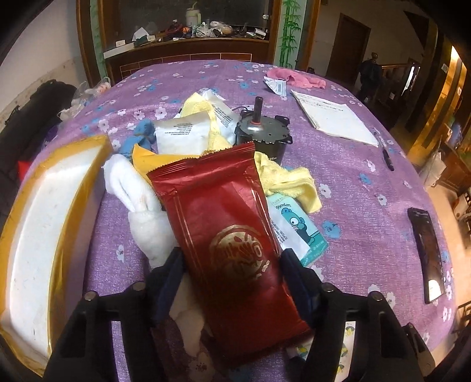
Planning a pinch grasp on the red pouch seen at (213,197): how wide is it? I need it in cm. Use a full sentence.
The width across the red pouch seen at (213,197) works out to 6.1 centimeters.
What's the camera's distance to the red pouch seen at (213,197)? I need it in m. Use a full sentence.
In camera coordinates, the red pouch seen at (213,197) has a depth of 0.118 meters.
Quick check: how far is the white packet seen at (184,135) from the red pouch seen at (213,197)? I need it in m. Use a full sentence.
The 3D distance between the white packet seen at (184,135) and the red pouch seen at (213,197) comes to 0.078 meters.
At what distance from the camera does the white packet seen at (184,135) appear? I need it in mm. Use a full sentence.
Looking through the camera, the white packet seen at (184,135) is about 157 millimeters away.
